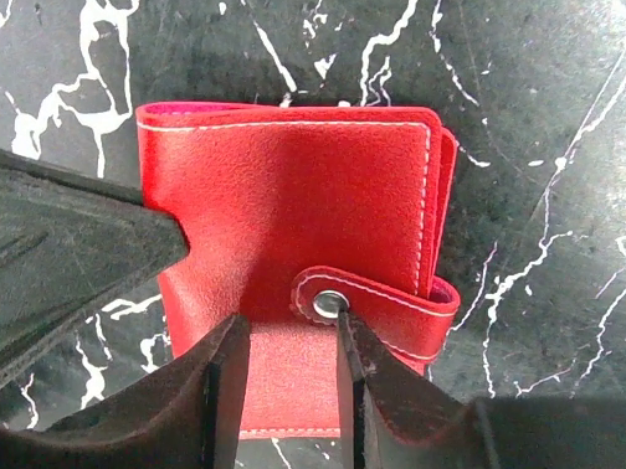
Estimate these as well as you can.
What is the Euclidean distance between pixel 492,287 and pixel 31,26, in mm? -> 152 millimetres
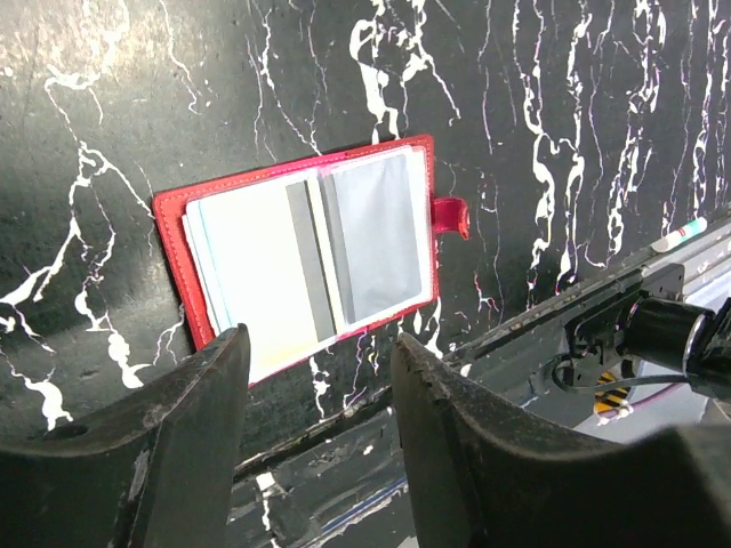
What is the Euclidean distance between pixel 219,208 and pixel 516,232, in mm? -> 234 millimetres
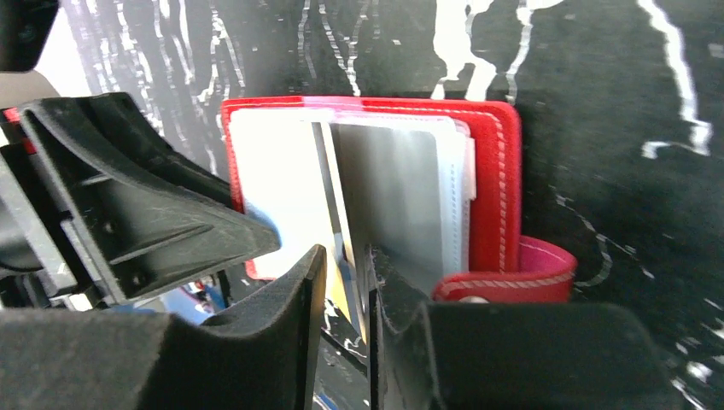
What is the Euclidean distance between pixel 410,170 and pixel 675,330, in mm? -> 83 millimetres
